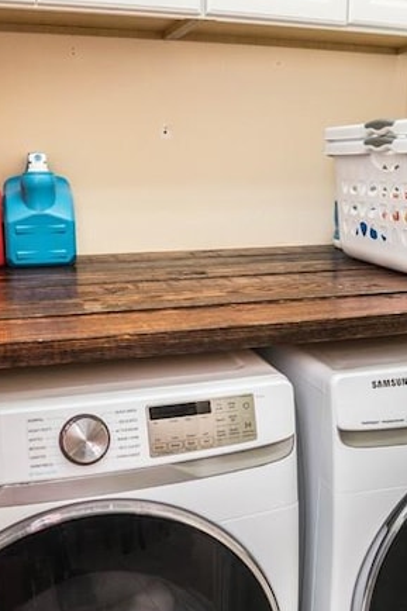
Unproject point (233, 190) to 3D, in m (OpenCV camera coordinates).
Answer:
(0.09, -0.33, 1.83)

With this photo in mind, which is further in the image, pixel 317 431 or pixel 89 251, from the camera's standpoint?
pixel 89 251

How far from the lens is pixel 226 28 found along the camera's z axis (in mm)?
1645

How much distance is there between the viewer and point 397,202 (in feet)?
4.71

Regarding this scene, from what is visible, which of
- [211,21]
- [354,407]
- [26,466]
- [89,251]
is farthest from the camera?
[89,251]

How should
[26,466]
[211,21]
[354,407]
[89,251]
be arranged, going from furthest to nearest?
[89,251]
[211,21]
[354,407]
[26,466]

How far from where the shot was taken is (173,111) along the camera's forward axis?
174cm

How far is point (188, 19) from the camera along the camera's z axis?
1.43 metres

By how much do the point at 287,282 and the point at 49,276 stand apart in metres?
0.54

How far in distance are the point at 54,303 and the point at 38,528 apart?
432mm

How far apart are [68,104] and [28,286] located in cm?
55

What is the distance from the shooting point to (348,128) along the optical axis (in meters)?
1.53

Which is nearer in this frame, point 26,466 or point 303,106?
point 26,466

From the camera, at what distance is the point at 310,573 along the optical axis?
1210 mm

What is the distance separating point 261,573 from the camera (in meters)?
1.06

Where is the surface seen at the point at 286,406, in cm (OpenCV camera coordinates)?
(14, 16, 106)

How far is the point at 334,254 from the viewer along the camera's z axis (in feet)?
5.85

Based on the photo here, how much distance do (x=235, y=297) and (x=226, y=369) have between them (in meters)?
0.18

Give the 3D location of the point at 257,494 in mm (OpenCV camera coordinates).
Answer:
(85, 297, 1038)

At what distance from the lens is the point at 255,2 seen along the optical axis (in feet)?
4.68

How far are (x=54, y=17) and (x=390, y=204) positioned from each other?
90cm

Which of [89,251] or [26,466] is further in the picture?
[89,251]

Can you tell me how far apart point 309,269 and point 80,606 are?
0.89 metres
